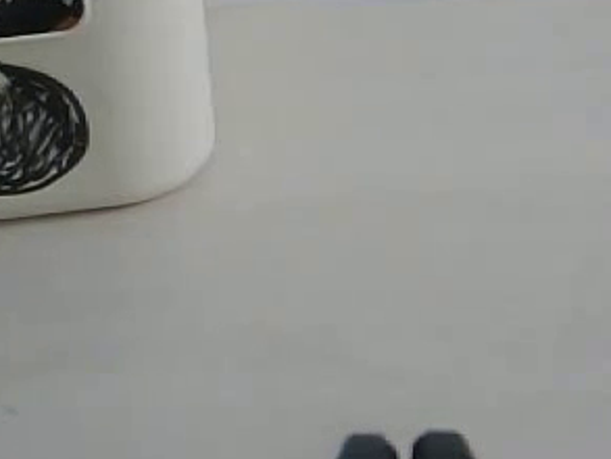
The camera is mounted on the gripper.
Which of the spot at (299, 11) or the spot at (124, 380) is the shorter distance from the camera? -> The spot at (124, 380)
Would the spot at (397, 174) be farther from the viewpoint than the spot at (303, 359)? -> Yes
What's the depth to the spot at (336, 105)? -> Approx. 0.562 m
